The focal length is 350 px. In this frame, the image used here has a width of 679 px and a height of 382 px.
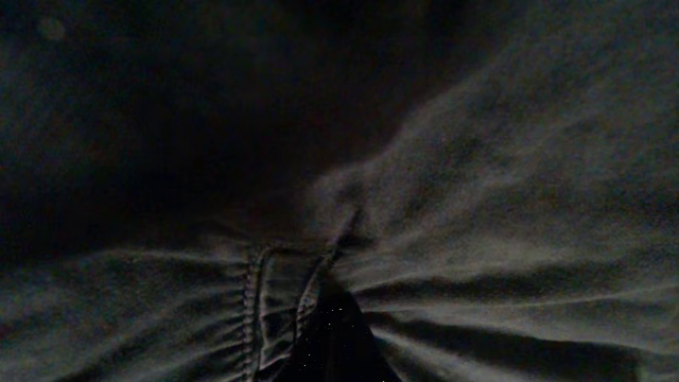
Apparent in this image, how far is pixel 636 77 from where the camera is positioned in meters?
0.08

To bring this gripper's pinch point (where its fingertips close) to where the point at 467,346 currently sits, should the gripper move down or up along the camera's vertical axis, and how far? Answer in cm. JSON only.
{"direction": "down", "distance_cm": 2.0}

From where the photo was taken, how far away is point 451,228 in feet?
0.30

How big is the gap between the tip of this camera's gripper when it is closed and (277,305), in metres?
0.02

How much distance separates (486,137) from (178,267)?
0.268ft

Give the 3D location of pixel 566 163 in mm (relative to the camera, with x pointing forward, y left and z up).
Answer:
(93, -61, 8)

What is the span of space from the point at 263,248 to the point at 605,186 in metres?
0.10

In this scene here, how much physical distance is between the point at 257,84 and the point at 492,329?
0.11m

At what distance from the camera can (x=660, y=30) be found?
0.08 meters

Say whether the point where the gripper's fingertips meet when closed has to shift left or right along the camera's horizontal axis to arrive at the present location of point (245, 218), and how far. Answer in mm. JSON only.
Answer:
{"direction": "left", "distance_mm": 22}

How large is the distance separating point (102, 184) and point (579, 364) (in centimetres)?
17.6

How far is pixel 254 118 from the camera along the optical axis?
0.238 ft

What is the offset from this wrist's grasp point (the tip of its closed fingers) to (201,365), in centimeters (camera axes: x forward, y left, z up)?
(0.5, 4.0, -1.7)

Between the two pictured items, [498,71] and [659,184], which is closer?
[498,71]

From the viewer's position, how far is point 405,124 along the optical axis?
8.2cm

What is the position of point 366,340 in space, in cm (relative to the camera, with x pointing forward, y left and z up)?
(6.8, -0.5, -2.9)

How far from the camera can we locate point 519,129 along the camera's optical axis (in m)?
0.09

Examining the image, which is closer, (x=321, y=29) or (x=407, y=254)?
(x=321, y=29)

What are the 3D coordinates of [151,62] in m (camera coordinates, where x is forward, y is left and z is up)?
(0.064, 0.036, 0.024)

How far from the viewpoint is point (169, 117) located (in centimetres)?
6.9

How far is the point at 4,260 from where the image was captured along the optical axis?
74mm

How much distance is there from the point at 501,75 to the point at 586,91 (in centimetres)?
2.3

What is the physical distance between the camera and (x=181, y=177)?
0.247 ft

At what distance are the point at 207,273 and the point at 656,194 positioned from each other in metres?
0.13
